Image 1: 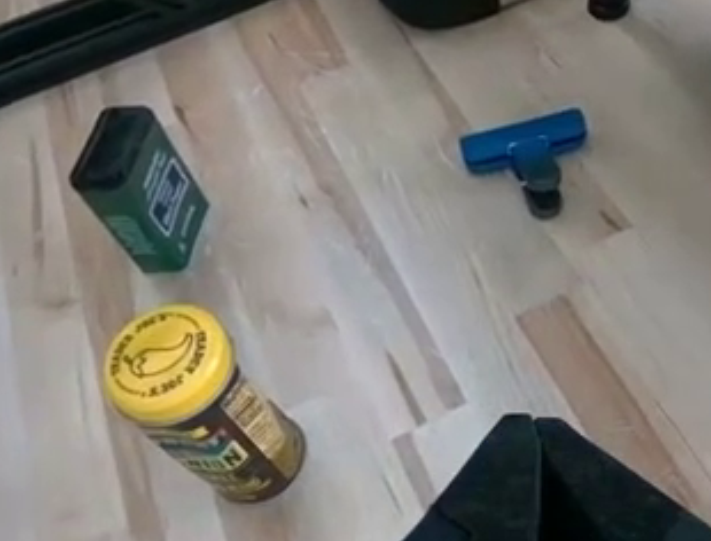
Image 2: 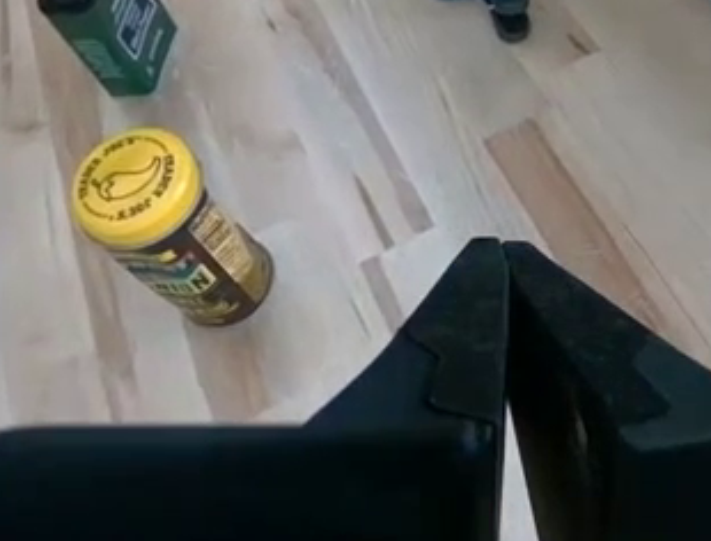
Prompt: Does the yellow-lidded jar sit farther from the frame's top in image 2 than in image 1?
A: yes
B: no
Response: B

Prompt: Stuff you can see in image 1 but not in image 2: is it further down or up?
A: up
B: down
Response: A

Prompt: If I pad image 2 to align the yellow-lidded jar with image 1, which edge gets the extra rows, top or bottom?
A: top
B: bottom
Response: A

